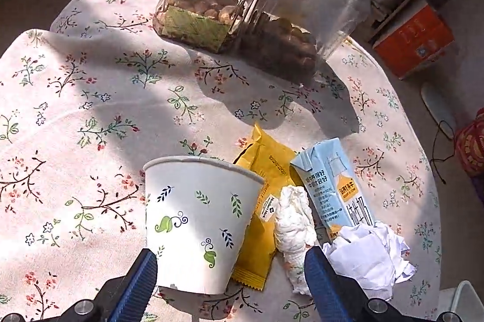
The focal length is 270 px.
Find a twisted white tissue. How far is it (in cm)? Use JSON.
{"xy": [294, 233], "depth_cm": 20.4}
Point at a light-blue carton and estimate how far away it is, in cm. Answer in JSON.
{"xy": [337, 187], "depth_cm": 22.0}
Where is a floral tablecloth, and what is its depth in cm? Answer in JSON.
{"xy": [61, 141], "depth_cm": 19.6}
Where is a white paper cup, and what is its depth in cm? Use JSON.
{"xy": [199, 222], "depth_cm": 15.9}
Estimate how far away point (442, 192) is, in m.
0.787
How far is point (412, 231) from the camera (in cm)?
29.3
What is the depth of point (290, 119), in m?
0.266
